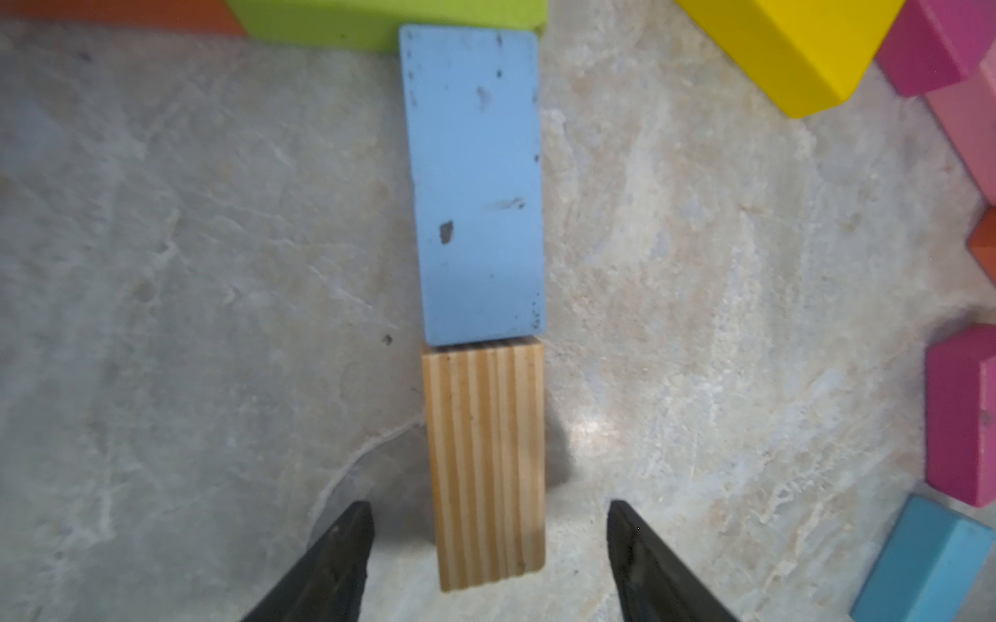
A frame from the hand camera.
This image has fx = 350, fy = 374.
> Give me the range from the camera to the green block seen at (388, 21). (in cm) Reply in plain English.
Measured from the camera, the green block seen at (388, 21) is 6.7 centimetres away.
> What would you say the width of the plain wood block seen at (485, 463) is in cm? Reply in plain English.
The plain wood block seen at (485, 463) measures 2.9 centimetres across.
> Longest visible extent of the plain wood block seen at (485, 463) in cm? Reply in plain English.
Based on the photo, the length of the plain wood block seen at (485, 463) is estimated at 6.0 centimetres.
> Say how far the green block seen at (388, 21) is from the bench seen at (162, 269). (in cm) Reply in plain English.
The Euclidean distance from the green block seen at (388, 21) to the bench measures 6.8 centimetres.
